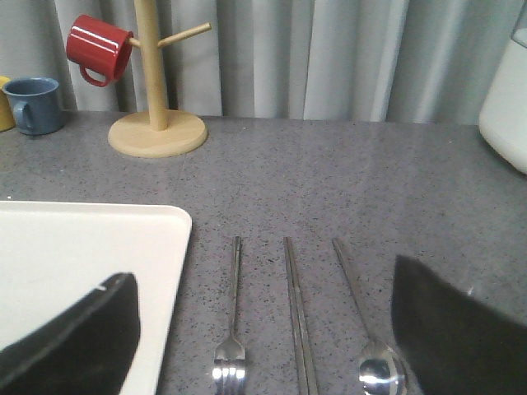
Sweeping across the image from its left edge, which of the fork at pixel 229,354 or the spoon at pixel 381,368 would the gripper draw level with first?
The fork.

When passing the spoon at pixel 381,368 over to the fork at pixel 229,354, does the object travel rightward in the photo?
No.

